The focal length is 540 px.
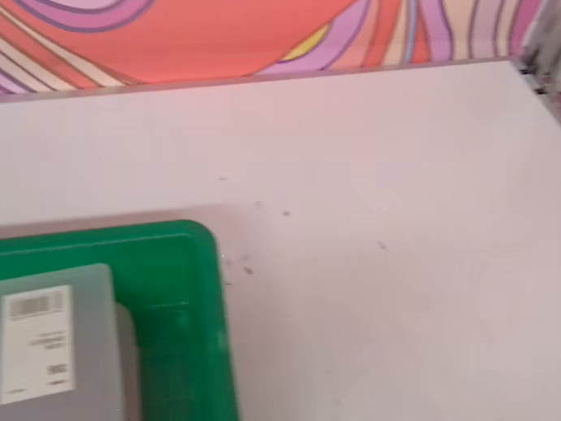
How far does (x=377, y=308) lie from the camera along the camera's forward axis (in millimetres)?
362

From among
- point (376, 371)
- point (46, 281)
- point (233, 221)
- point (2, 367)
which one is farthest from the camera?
point (233, 221)

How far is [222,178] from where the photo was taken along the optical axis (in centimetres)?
42.1

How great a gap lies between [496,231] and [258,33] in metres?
0.263

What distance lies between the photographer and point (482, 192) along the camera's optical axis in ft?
1.440

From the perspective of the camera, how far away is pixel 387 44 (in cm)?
53.7

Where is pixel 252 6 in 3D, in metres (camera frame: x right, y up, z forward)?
(-0.025, 0.169, 0.481)

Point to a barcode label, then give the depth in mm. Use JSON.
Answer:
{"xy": [37, 346], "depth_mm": 272}

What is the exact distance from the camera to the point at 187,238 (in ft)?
1.005

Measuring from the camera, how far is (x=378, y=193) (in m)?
0.427

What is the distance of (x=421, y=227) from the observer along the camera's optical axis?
41.0cm

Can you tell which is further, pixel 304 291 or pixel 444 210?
pixel 444 210

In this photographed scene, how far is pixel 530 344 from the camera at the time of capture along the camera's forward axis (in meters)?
0.355

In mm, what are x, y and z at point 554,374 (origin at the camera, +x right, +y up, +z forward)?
(173, -96, 344)

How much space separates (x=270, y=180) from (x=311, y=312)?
0.111m

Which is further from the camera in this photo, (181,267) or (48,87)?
(48,87)

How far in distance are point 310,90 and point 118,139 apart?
0.176 m

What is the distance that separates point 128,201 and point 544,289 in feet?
0.996
